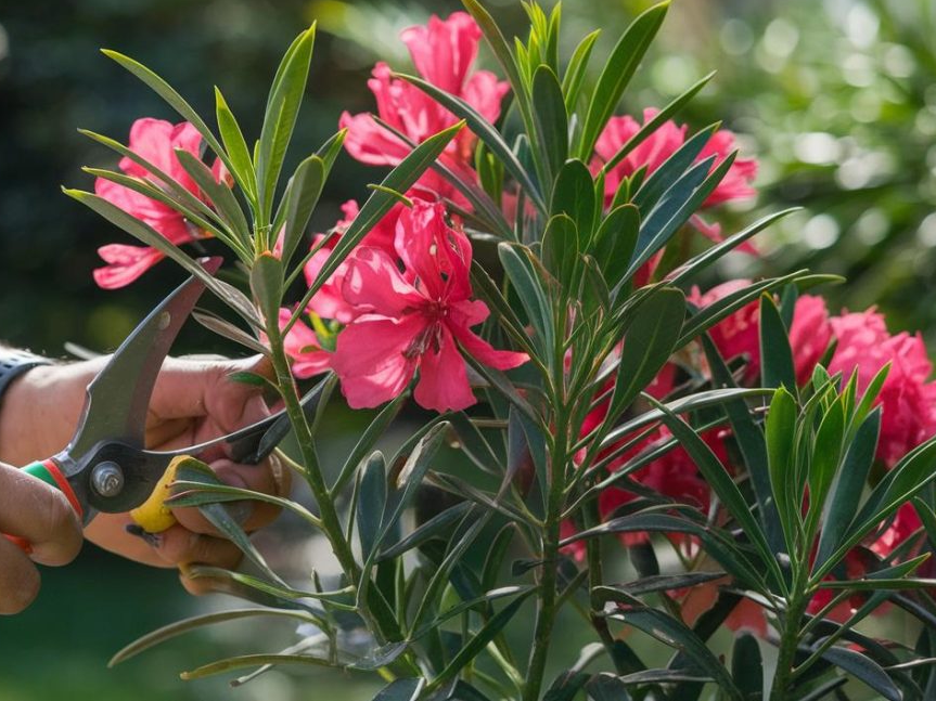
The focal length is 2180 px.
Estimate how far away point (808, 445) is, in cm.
91.5
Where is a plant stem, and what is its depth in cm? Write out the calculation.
Location: (309, 458)
Endpoints: (268, 328), (356, 585)
Size in the image = sqrt((356 - 268)**2 + (585 - 328)**2) = 272 px
Actual size ~ 11.9 cm
Depth = focal length * actual size / size in the image = 2180 * 11.9 / 272 = 95.4 cm
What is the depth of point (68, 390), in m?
1.278
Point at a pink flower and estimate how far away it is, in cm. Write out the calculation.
Location: (414, 316)
Endpoints: (418, 402), (425, 202)
Size in the image = sqrt((425 - 418)**2 + (402 - 202)**2) = 200 px
Actual size ~ 8.7 cm
Depth = focal length * actual size / size in the image = 2180 * 8.7 / 200 = 94.8 cm
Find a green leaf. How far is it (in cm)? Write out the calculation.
Location: (201, 623)
Endpoints: (110, 660), (316, 618)
Size in the image = sqrt((316 - 110)**2 + (660 - 618)**2) = 210 px
Actual size ~ 9.6 cm
Depth = focal length * actual size / size in the image = 2180 * 9.6 / 210 = 99.7 cm
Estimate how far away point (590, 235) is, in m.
0.907
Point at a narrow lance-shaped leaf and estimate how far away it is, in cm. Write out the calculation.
Location: (283, 114)
Endpoints: (265, 220), (309, 25)
Size in the image = sqrt((309 - 265)**2 + (220 - 25)**2) = 200 px
Actual size ~ 8.5 cm
Depth = focal length * actual size / size in the image = 2180 * 8.5 / 200 = 92.7 cm
